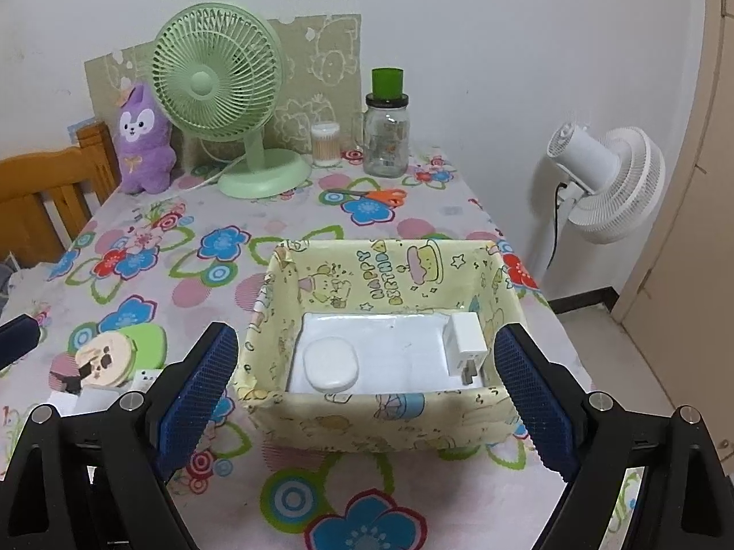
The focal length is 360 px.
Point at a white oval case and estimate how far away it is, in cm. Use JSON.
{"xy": [332, 364], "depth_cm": 28.8}
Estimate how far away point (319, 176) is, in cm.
62.6
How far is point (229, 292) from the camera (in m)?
0.393
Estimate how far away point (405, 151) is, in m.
0.601
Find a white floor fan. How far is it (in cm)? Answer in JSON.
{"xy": [610, 183], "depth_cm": 62.3}
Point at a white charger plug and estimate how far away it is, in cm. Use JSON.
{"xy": [464, 343], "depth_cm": 27.7}
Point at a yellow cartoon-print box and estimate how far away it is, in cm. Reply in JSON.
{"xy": [385, 269], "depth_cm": 31.6}
